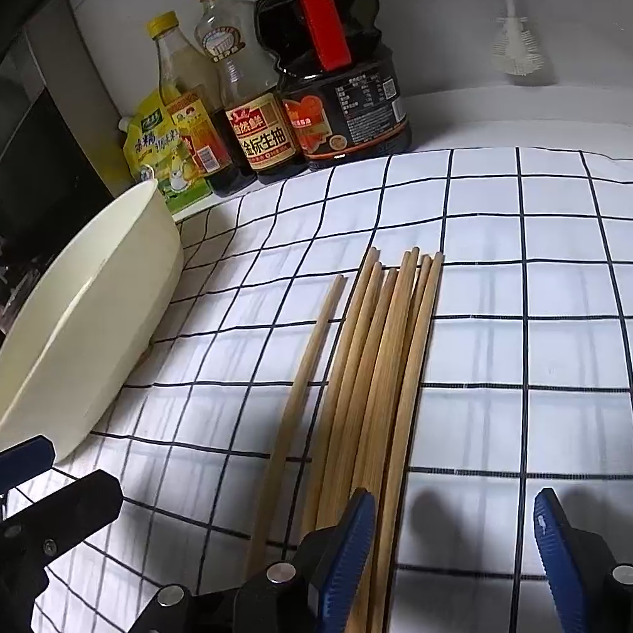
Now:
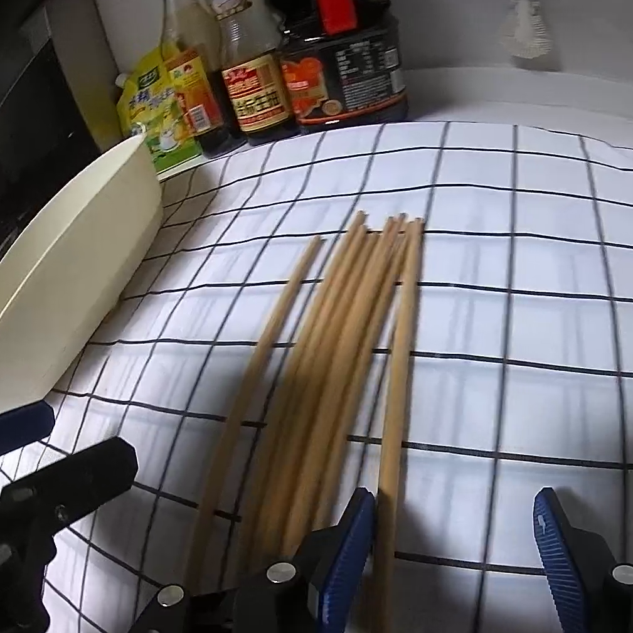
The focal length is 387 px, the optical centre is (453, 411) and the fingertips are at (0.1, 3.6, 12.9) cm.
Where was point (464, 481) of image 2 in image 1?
[495, 501]
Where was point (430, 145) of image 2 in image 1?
[438, 175]
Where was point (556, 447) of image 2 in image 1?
[578, 464]
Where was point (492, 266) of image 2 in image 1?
[507, 294]
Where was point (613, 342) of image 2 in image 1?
[625, 360]
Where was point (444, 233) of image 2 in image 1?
[460, 265]
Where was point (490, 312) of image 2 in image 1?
[509, 340]
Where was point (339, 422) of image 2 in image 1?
[380, 454]
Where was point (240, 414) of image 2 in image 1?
[284, 450]
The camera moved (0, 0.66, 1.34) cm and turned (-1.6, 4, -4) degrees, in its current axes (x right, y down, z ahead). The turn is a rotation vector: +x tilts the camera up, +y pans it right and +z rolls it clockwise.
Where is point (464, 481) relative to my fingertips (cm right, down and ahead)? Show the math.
In image 1: (495, 501)
Lens distortion: too large to triangulate
Depth by eye ~ 13.0 cm
Right of the camera = (x - centre x) * depth / focal length = (464 - 453) * 13.0 / 387 = 0.4 cm
Down from the camera = (y - centre y) * depth / focal length = (481 - 411) * 13.0 / 387 = 2.4 cm
Offset = (right, down, depth) - fingertips = (0.4, 2.4, 13.0) - (0.1, 3.6, 12.9) = (0.3, -1.2, 0.1) cm
Between the fingers? maybe
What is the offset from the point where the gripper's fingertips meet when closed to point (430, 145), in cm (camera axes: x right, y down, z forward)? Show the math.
In image 1: (438, 175)
Lens distortion: too large to triangulate
Depth by eye ~ 20.9 cm
Right of the camera ~ -1.5 cm
Down from the camera ~ -17.4 cm
Offset = (right, down, depth) - fingertips = (-1.5, -17.4, 20.9) - (0.1, 3.6, 12.9) = (-1.6, -21.0, 8.0) cm
Between the fingers? no
